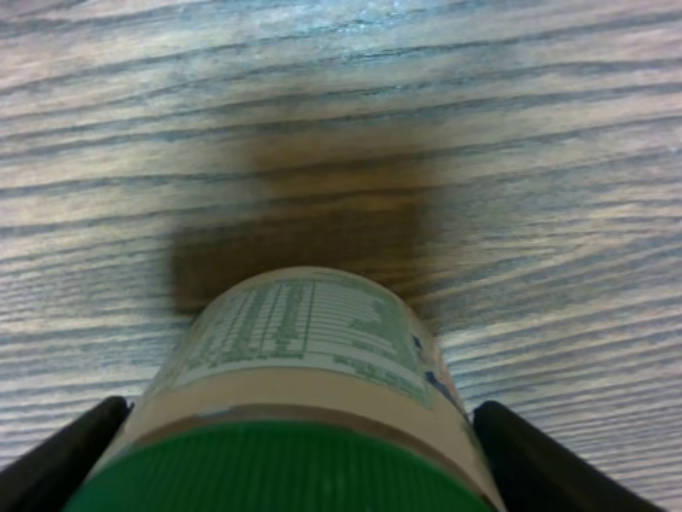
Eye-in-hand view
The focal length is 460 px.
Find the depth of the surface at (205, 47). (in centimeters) ~9.8 centimeters
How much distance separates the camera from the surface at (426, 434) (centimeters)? ~6.6 centimeters
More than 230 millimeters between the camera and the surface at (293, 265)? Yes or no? no
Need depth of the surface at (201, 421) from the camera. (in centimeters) ~6.2 centimeters
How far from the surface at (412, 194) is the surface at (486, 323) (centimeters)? ~3.8 centimeters
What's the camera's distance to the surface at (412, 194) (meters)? ~0.108 meters
